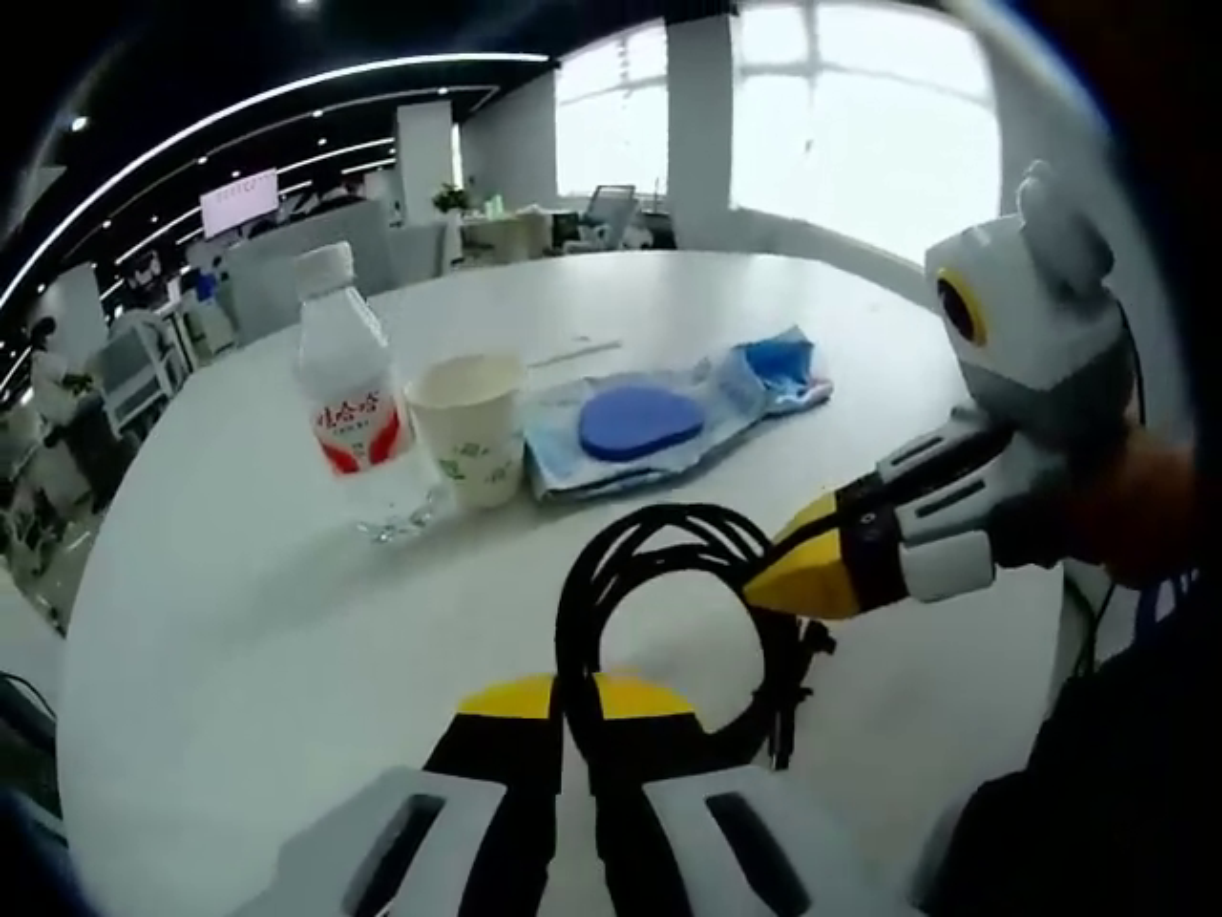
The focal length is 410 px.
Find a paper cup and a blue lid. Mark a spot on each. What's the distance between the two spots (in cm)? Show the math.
Paper cup: pixel (472, 463), depth ~ 23.3 cm
Blue lid: pixel (631, 421), depth ~ 31.3 cm
Gap in the image plane ~ 10.7 cm
Depth gap = 31.3 - 23.3 = 8.0 cm
Distance = sqrt(gap in the image plane**2 + depth gap**2) = sqrt(10.7**2 + 8.0**2) = 13.4 cm
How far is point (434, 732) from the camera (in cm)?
15.7
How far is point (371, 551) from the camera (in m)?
0.238
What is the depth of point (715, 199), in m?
2.306
